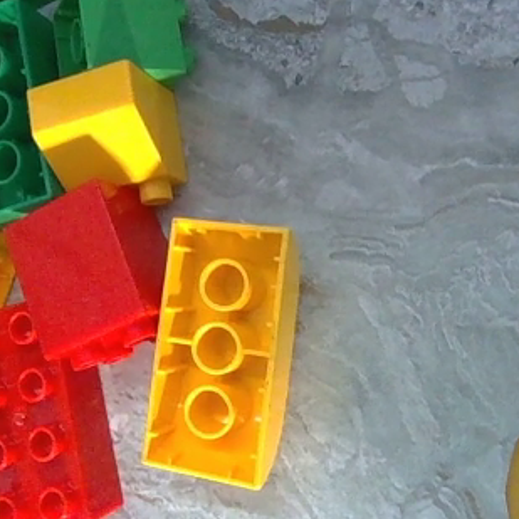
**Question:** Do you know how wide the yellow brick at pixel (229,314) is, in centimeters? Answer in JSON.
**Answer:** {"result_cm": 3.5}

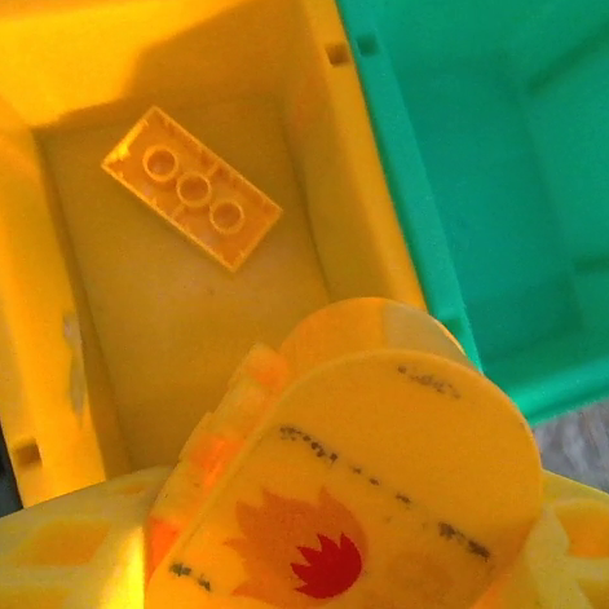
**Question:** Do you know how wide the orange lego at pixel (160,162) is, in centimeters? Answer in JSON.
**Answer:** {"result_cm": 3.2}

